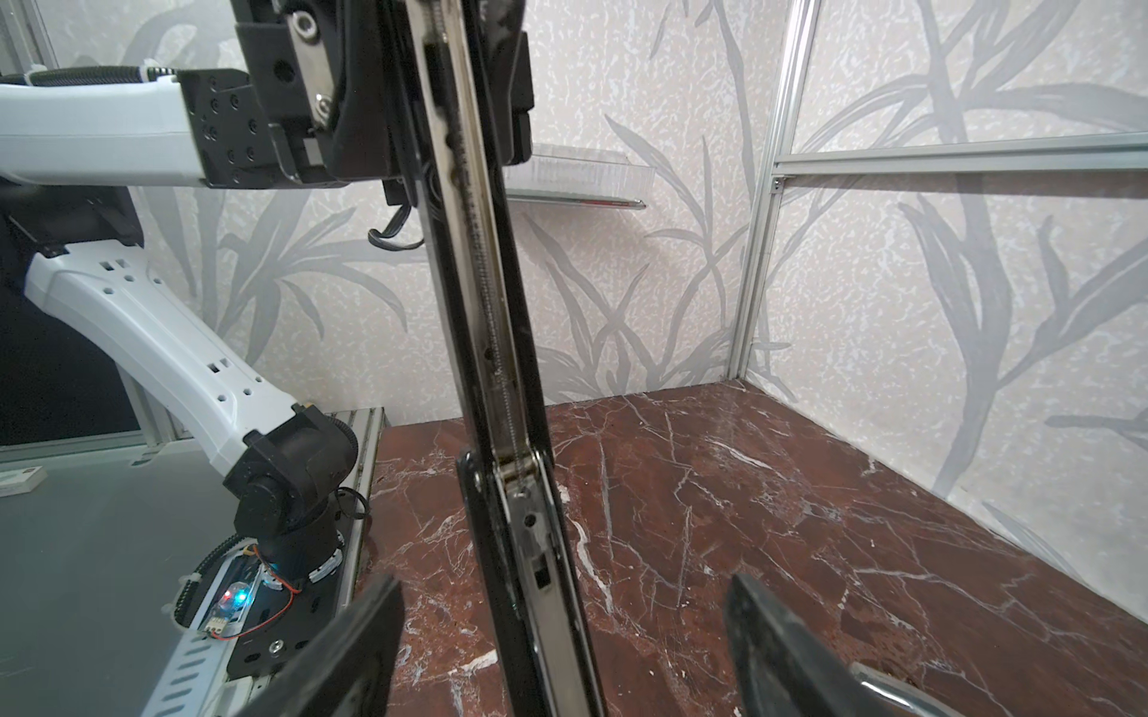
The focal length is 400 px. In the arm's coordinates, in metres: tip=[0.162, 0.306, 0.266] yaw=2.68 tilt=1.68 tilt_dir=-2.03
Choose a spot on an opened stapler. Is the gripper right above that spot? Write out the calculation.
Opened stapler: pixel (491, 311)
Where the gripper would land: below the image
Offset right in the image ≈ -0.020 m
Offset up in the image ≈ 0.044 m
Image right, in the arm's axes = (cos(yaw), sin(yaw)) = (cos(2.68), sin(2.68)) = (-0.895, 0.445)
Image up, in the arm's axes = (-sin(yaw), cos(yaw)) = (-0.445, -0.895)
Move = offset right * image right + offset up * image up = -0.020 * (-0.895, 0.445) + 0.044 * (-0.445, -0.895) = (-0.002, -0.048) m
New position = tip + move = (0.162, 0.306) + (-0.002, -0.048) = (0.160, 0.258) m
Distance to move = sqrt((-0.002)^2 + (-0.048)^2) = 0.048 m
Lined up (within 0.02 m)? 0.048 >= 0.02, so no
